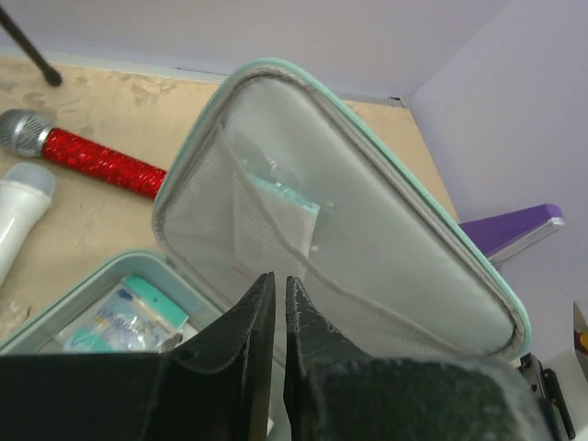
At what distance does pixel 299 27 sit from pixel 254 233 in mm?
440

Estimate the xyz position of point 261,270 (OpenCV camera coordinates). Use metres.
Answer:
(-0.031, 0.038, 0.289)

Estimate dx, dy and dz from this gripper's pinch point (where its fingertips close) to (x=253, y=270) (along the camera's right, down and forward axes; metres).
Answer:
(-0.030, 0.014, 0.146)

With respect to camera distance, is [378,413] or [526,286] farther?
[526,286]

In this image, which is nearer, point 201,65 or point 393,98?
point 201,65

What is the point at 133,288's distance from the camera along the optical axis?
370 mm

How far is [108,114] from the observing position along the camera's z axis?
1.535 feet

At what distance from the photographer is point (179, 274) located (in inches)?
13.59

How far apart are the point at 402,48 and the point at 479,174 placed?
0.295m

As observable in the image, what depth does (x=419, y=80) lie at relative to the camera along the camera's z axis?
808 mm

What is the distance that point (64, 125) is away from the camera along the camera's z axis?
1.425ft

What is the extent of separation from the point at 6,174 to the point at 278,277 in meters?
0.295

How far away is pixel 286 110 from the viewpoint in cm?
21.0

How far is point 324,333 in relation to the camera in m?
0.086

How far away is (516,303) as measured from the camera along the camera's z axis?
21.3 centimetres

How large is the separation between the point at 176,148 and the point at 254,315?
17.59 inches

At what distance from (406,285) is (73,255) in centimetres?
34.7

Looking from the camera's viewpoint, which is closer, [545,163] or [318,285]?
[318,285]

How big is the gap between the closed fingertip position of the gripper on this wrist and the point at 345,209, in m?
0.091

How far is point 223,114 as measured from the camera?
23.4 centimetres

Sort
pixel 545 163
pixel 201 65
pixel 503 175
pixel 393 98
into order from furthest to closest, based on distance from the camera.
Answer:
1. pixel 393 98
2. pixel 503 175
3. pixel 545 163
4. pixel 201 65

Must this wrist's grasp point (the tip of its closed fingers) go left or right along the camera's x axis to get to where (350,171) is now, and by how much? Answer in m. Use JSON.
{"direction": "right", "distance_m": 0.038}

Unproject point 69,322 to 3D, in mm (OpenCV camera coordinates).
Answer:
(-209, 90, 321)

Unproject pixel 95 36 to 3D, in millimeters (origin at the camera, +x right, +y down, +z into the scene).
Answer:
(-276, -252, 476)

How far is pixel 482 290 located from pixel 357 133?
0.394 feet

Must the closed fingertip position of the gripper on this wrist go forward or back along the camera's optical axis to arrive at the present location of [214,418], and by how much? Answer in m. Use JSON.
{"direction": "back", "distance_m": 0.101}

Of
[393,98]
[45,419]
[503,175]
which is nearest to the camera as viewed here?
[45,419]
